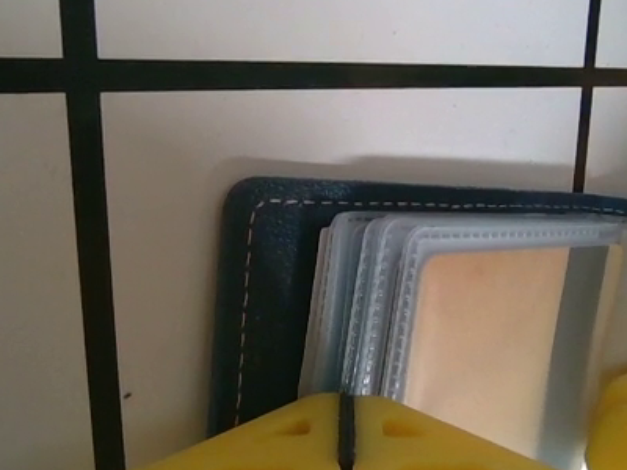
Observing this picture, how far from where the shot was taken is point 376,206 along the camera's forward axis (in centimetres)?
9.7

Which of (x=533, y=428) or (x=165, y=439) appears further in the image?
(x=533, y=428)

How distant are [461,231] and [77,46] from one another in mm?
60

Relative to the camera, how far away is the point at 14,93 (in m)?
0.07

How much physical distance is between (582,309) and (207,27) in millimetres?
86

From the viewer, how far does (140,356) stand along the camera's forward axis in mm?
86

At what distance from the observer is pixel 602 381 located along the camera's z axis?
127 millimetres

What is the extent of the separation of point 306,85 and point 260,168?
1.4 cm

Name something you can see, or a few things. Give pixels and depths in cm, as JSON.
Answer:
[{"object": "tan credit card", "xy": [491, 337], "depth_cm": 10.7}]

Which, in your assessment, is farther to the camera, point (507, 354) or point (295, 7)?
point (507, 354)

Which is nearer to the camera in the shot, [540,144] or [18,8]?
[18,8]

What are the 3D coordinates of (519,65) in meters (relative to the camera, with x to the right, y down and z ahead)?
(0.039, -0.032, 0.113)

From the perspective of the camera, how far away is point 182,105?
8.1 cm

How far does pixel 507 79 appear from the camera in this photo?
0.366 feet

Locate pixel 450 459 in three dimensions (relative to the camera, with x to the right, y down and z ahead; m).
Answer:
(0.016, 0.026, 0.072)

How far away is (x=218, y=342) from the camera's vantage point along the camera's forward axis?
0.09m

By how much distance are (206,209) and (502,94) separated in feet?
0.20

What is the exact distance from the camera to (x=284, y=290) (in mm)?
91
